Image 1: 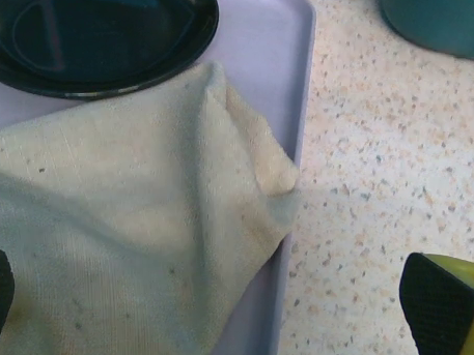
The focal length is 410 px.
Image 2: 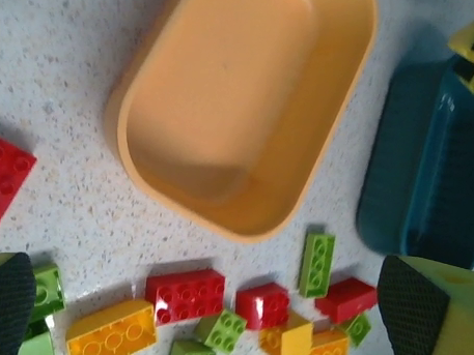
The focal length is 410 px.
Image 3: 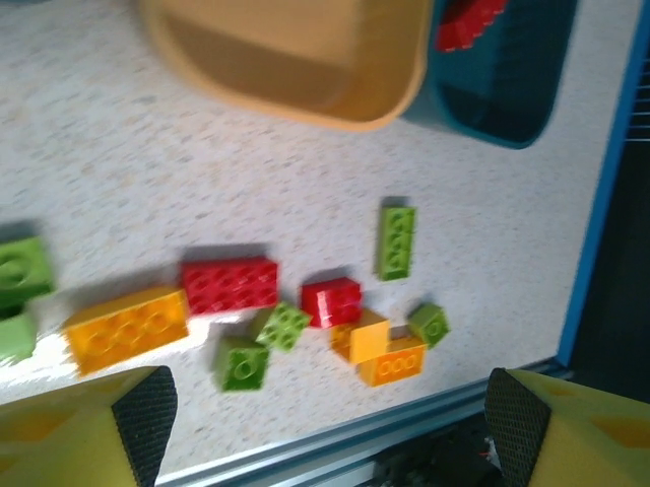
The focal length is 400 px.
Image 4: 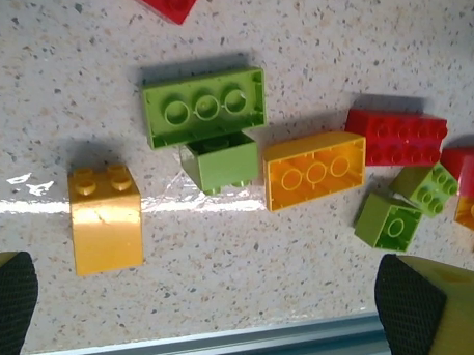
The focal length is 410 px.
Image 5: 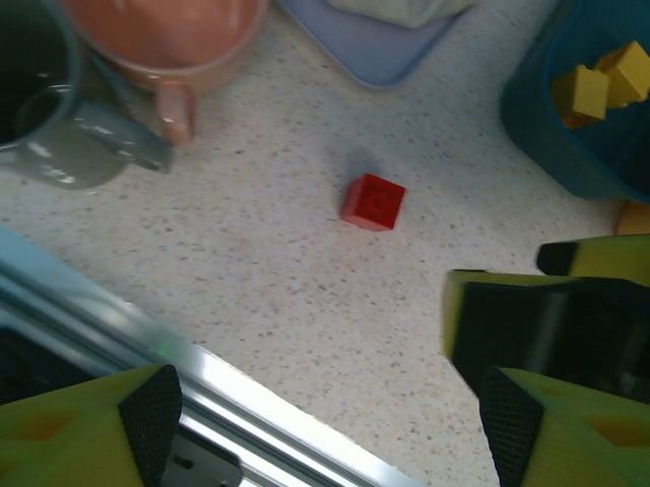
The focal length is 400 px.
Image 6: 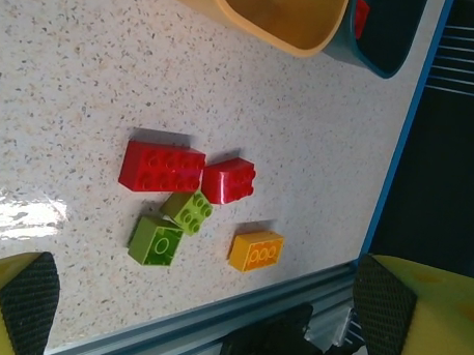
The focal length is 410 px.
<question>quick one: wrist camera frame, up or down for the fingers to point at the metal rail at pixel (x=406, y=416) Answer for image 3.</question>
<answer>down</answer>
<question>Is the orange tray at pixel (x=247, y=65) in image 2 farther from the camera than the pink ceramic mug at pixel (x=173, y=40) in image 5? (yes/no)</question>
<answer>yes</answer>
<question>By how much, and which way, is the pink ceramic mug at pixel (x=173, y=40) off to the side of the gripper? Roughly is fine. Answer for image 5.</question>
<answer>left: 12 cm</answer>
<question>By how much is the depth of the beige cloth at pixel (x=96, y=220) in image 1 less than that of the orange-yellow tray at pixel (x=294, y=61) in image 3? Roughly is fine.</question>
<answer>11 cm</answer>
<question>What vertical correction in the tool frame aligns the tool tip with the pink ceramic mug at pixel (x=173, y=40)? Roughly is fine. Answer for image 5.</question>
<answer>up: 7 cm</answer>
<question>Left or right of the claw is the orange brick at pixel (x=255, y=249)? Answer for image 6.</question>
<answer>right</answer>
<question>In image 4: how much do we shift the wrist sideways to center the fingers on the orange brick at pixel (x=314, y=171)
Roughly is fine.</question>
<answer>right: 6 cm</answer>
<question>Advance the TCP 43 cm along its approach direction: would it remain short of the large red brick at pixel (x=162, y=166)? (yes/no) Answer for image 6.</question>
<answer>no</answer>
